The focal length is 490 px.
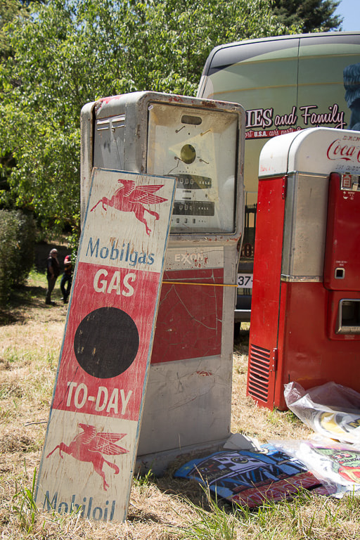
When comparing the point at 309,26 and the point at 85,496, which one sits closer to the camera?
the point at 85,496

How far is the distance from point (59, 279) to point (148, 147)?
1362 cm

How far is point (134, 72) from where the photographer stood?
9.56 m

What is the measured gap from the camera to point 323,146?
4047mm

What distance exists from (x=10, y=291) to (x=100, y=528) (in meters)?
7.49

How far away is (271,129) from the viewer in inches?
223

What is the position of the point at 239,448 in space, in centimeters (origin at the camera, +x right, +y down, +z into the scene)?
(40, 119, 326)

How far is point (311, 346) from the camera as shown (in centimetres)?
416

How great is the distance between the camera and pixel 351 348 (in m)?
4.29

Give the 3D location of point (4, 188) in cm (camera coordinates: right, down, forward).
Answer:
(-642, -300, 1795)

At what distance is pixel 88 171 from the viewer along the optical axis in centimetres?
315

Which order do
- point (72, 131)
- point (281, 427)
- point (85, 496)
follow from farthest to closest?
point (72, 131) > point (281, 427) > point (85, 496)

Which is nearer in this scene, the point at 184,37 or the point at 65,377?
the point at 65,377

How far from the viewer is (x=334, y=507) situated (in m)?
2.58

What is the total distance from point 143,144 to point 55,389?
1.43m

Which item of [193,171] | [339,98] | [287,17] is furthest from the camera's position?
[287,17]

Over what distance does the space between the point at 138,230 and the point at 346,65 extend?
4097 mm

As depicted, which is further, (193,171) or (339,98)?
(339,98)

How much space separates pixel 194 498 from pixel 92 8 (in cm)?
933

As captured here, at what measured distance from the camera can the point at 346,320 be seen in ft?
14.3

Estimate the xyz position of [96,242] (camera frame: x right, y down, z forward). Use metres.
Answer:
(-0.44, -0.14, 2.56)

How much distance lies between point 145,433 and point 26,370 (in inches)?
94.8

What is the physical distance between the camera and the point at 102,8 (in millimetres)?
9430
